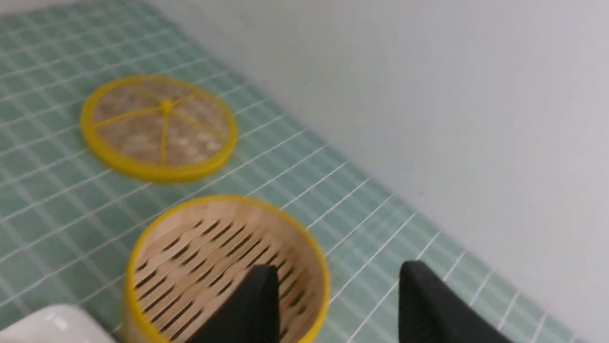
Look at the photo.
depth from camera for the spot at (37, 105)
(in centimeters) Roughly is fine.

79cm

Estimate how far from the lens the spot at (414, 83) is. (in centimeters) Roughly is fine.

74cm

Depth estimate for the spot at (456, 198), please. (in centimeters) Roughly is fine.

79cm

